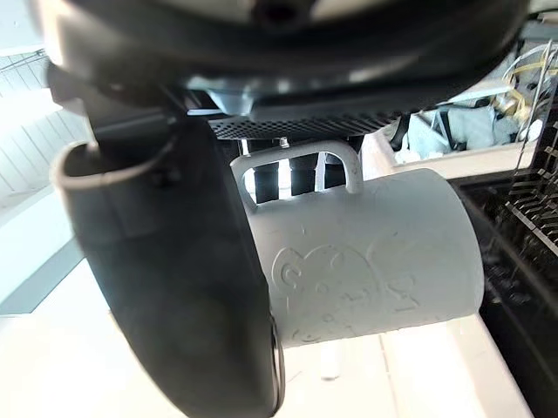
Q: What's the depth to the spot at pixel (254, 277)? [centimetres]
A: around 6 cm
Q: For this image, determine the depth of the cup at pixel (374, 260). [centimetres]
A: around 9 cm
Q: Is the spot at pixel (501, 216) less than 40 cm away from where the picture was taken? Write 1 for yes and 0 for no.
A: 0
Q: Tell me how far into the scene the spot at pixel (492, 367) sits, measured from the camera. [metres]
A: around 0.26 m
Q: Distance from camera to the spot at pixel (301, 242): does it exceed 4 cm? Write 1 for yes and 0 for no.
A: 1
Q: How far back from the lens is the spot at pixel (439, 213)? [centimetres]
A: around 9 cm
